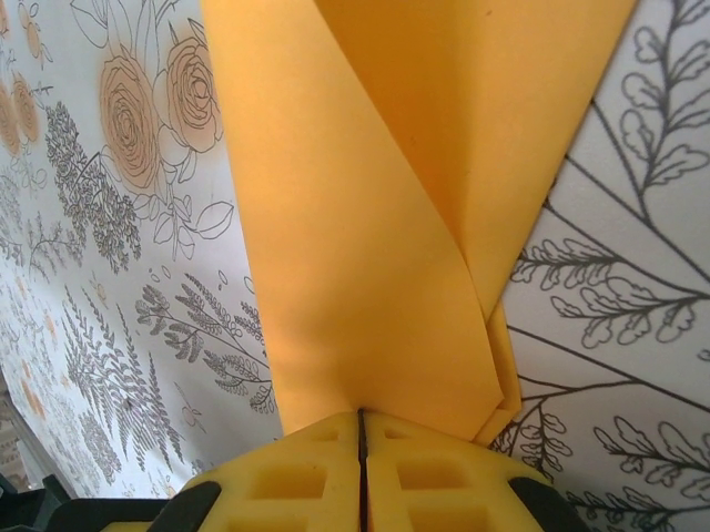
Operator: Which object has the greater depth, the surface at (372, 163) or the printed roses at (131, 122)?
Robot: Of the two, the surface at (372, 163) and the printed roses at (131, 122), the farther is the printed roses at (131, 122).
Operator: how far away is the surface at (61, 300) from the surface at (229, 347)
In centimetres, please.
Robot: A string stretched from the surface at (229, 347) to the surface at (61, 300) would measure 17.5 cm.
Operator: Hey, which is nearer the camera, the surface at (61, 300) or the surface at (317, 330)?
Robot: Comparing the surface at (61, 300) and the surface at (317, 330), the smaller distance from the camera belongs to the surface at (317, 330).
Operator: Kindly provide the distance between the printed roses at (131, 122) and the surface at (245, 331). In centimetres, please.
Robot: The surface at (245, 331) lies at a distance from the printed roses at (131, 122) of about 7.3 cm.
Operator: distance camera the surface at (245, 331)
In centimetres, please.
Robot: Seen from the camera, the surface at (245, 331) lies at a depth of 11.7 cm.
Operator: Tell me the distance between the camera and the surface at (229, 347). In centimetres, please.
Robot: The z-distance from the camera to the surface at (229, 347) is 12.6 cm.
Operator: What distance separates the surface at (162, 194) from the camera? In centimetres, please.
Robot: The distance between the lens and the surface at (162, 194) is 12.9 cm.
